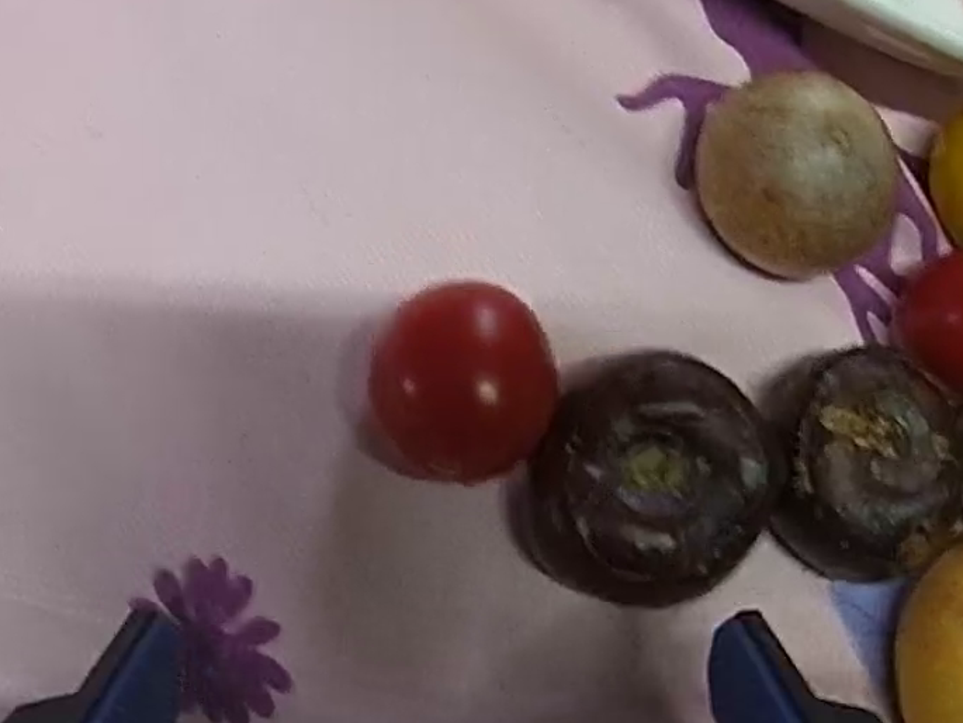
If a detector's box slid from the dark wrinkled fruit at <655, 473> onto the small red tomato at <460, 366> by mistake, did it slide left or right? left
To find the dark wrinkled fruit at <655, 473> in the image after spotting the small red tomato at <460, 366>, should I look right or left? right
